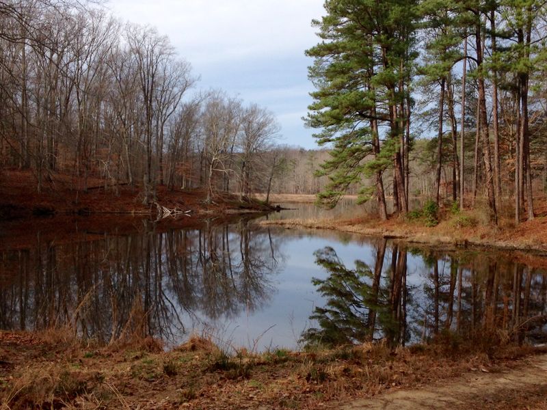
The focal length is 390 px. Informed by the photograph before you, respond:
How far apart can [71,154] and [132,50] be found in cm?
1325

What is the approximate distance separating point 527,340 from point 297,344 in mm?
3991

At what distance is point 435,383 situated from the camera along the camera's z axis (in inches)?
175

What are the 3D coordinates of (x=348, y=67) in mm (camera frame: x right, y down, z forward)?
(4162, -7659, 21516)

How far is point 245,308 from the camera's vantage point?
376 inches

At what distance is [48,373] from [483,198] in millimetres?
18807

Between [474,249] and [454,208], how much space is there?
14.3ft

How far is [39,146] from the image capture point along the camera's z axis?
530 centimetres

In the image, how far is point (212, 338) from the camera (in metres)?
7.29

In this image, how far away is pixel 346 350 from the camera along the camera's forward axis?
6039 millimetres

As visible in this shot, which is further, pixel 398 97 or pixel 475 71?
pixel 398 97

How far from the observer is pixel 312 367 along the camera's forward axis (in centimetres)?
491

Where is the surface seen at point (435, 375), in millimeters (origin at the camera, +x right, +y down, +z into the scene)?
(1973, 2073, 4703)

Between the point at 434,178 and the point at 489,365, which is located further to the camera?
the point at 434,178

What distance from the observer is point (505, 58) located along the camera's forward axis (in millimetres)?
16328

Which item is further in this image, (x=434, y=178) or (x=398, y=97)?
(x=434, y=178)

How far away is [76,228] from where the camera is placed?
2303 centimetres

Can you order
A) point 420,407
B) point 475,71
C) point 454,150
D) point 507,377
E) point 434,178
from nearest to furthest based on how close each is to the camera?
point 420,407 → point 507,377 → point 475,71 → point 454,150 → point 434,178

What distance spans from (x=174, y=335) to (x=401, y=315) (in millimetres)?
4954

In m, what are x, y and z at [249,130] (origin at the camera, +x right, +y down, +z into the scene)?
(-2.86, -9.07, 46.88)

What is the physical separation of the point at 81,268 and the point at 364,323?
30.6ft

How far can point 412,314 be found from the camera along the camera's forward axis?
28.8 ft

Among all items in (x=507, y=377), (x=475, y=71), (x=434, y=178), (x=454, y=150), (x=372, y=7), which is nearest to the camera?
(x=507, y=377)
